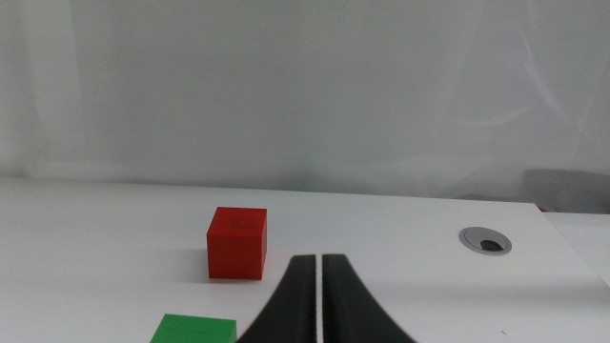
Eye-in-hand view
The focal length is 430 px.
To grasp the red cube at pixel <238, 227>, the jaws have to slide left.
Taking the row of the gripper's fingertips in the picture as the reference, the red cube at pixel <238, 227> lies above it.
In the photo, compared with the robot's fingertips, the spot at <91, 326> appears lower.
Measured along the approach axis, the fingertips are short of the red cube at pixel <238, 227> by 25.8 centimeters.
